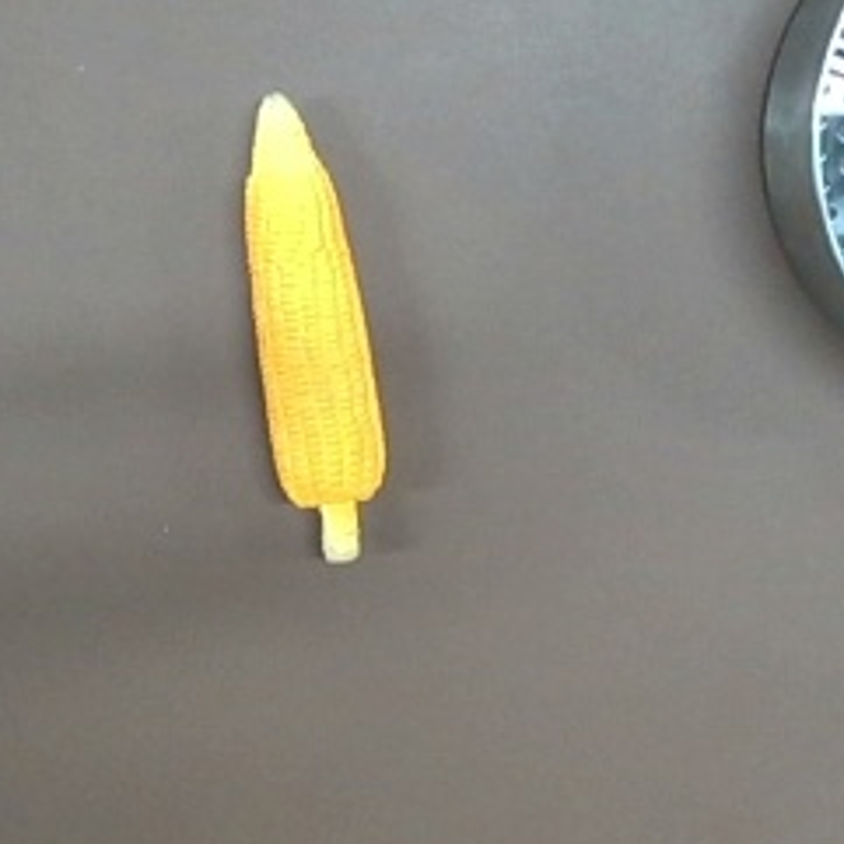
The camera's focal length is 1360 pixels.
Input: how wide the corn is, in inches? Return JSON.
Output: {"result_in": 1.8}
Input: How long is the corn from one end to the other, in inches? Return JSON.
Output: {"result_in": 8.2}
